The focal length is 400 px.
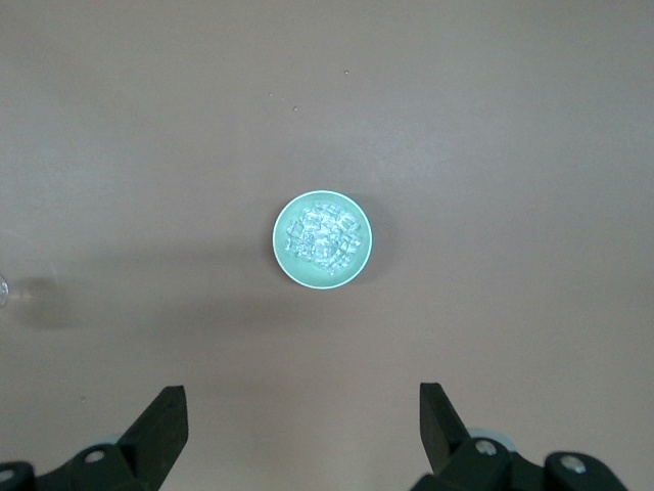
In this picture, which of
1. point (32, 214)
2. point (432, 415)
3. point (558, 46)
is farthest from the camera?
point (32, 214)

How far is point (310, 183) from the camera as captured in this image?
0.58 metres

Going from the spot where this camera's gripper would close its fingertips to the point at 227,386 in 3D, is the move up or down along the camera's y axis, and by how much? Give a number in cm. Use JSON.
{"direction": "down", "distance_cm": 16.0}

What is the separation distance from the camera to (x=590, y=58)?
55.2 centimetres

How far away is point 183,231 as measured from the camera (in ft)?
1.93

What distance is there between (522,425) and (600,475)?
638 mm

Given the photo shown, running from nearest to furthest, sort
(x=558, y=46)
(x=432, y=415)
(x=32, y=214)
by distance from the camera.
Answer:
(x=432, y=415), (x=558, y=46), (x=32, y=214)

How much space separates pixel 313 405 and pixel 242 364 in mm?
129

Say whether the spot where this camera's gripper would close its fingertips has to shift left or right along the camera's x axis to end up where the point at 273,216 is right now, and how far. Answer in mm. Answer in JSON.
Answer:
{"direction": "left", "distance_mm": 72}

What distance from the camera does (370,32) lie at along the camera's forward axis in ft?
1.80

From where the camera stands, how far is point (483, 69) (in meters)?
0.56

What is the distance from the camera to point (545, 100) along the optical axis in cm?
56.1

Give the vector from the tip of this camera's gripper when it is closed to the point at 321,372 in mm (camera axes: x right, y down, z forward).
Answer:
(-2, 137, 455)

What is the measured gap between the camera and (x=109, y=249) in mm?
593

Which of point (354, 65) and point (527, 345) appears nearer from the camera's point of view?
point (354, 65)

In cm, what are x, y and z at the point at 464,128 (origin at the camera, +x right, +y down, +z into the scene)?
(19.4, -17.1, 56.7)

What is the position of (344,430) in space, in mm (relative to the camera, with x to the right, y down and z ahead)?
(25, 294, 632)

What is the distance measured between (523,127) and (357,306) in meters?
0.36

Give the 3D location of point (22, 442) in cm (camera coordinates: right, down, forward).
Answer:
(-49.8, 31.7, 63.8)

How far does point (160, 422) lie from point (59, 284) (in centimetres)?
59.7

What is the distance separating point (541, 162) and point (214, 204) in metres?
0.48

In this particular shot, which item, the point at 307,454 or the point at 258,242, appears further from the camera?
the point at 307,454

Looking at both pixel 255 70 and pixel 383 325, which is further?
pixel 383 325

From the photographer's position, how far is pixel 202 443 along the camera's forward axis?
0.64 m

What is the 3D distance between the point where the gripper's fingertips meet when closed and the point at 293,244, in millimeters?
410

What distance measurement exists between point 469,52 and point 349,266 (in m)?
0.34

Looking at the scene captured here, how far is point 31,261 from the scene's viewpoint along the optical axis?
1.956ft
